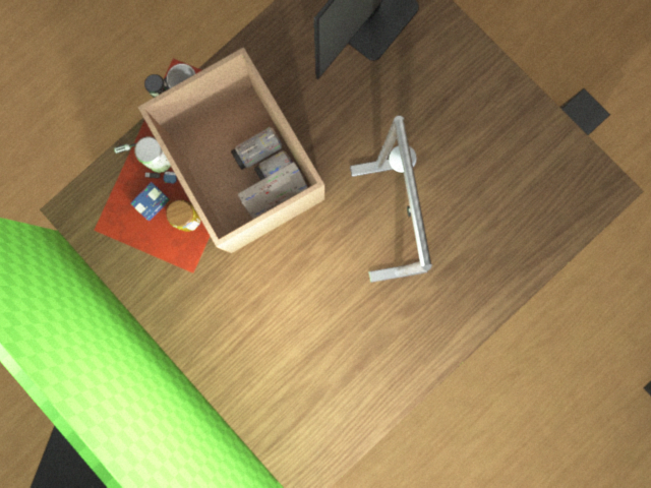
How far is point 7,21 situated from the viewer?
2.393m

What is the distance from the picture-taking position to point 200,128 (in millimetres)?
1555

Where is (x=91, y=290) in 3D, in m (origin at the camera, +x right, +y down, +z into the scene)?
(-0.691, 0.136, 1.594)

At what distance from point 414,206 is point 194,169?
0.716 m

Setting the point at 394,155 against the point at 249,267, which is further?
the point at 249,267

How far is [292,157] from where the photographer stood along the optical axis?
5.083 ft

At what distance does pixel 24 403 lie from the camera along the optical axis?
2.253 m

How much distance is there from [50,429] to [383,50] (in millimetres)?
1982

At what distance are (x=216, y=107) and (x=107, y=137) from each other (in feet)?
3.329

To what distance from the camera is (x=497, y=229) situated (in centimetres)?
153.9

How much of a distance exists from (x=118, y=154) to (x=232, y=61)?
0.454 metres

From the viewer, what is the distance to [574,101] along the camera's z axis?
7.101 feet

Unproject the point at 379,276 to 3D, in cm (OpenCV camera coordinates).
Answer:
(15.0, 8.8, 151.4)

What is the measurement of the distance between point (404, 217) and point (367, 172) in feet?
0.532

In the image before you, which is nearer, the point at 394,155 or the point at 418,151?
the point at 394,155

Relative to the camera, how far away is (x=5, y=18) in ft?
7.854

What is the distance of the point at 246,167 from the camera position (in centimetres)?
154.6

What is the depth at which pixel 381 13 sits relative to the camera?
1.580 meters

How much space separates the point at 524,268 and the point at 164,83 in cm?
109.7

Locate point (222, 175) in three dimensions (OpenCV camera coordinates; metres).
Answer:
(-0.293, -0.195, 1.544)
